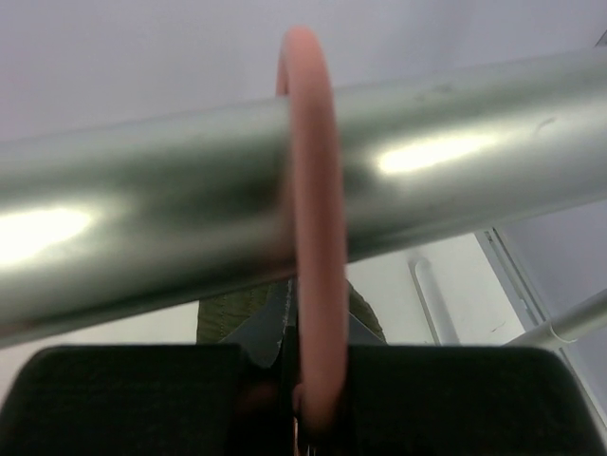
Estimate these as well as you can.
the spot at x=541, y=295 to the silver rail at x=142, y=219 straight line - 70.8 cm.
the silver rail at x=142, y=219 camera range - 5.6 cm.
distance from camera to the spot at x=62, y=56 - 31.8 cm.
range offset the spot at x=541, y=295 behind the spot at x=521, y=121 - 55.2 cm.
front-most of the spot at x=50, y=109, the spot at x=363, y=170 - The spot at x=363, y=170.
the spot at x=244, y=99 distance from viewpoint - 39.8 cm.
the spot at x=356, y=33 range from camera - 36.6 cm.
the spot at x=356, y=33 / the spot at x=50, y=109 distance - 30.7 cm.
